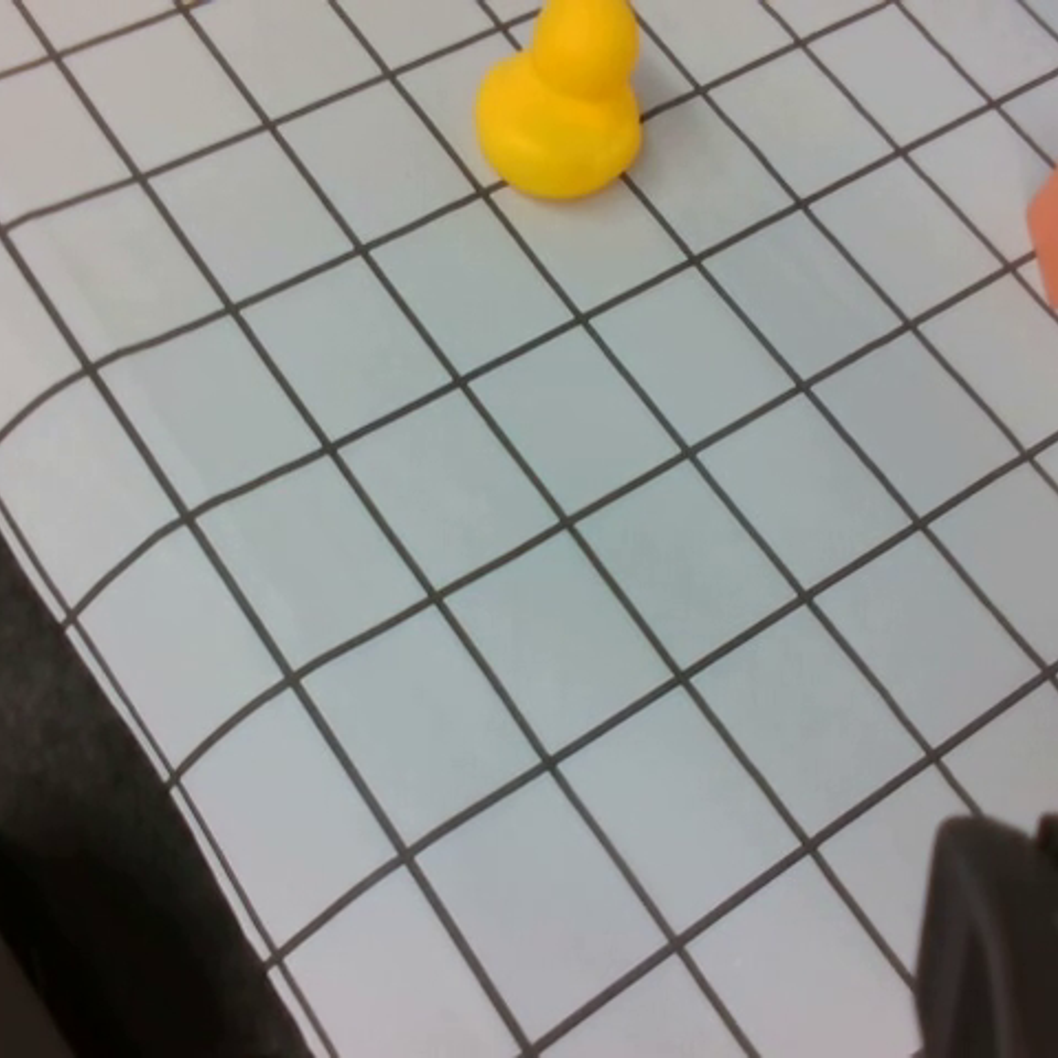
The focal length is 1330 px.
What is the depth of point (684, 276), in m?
0.37
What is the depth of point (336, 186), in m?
0.37
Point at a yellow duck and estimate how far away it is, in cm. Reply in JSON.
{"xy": [563, 106], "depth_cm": 35.8}
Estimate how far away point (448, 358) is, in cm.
35.1
